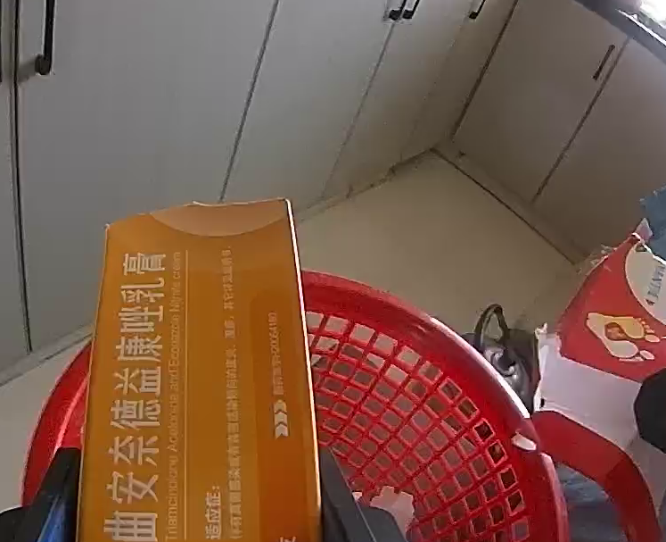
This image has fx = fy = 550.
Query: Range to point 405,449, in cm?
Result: 26.4 centimetres
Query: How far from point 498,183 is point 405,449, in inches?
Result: 66.4 inches
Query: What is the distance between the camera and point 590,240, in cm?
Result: 168.4 centimetres
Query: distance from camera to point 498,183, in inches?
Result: 71.5 inches
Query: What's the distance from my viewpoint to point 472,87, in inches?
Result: 67.0 inches
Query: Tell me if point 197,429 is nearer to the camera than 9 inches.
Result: yep
